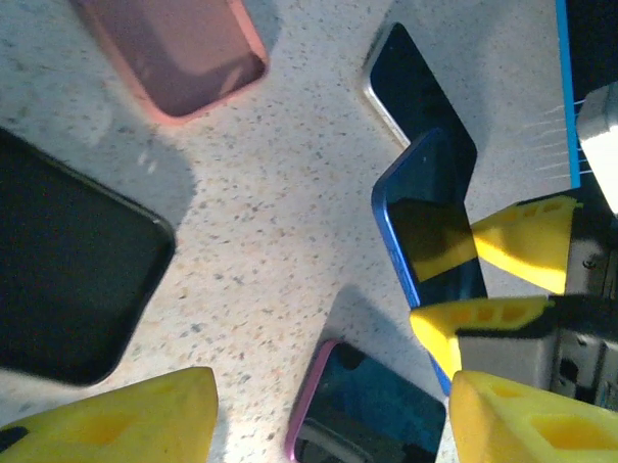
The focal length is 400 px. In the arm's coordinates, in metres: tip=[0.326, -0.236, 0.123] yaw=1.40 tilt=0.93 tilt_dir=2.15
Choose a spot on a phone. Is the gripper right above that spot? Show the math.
Phone: pixel (364, 426)
Spot straight below the gripper: (154, 342)
Gap right in the picture ~ 0.126 m
Gap up in the picture ~ -0.061 m
Picture right, in the arm's axes = (cos(yaw), sin(yaw)) = (cos(1.40), sin(1.40)) = (0.170, 0.985)
Picture up, in the arm's axes = (-sin(yaw), cos(yaw)) = (-0.985, 0.170)
Move = gap right * picture right + gap up * picture up = 0.126 * (0.170, 0.985) + (-0.061) * (-0.985, 0.170) = (0.082, 0.114) m
Goal = tip + move = (0.326, -0.236) + (0.082, 0.114) = (0.408, -0.122) m
Length of the move = sqrt(0.082**2 + 0.114**2) = 0.140 m
Lined up (within 0.02 m)? 0.140 >= 0.02, so no
